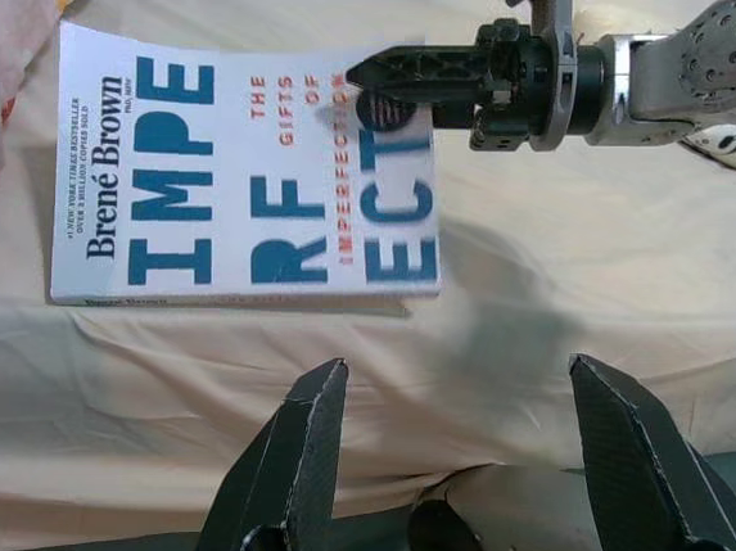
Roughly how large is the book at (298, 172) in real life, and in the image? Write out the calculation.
Actual span ≈ 19.2 cm
Opposite edges: (57, 162), (432, 178)
Apparent span = sqrt((432 - 57)^2 + (178 - 162)^2) = 375 px
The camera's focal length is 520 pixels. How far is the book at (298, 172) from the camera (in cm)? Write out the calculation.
Depth = focal length * actual span / apparent span = 520 * 19.2 / 375 = 26.6 cm
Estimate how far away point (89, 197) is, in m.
0.257
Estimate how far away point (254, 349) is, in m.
0.273
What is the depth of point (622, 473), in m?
0.083
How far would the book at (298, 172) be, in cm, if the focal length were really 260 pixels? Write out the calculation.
Depth = focal length * actual span / apparent span = 260 * 19.2 / 375 = 13.3 cm
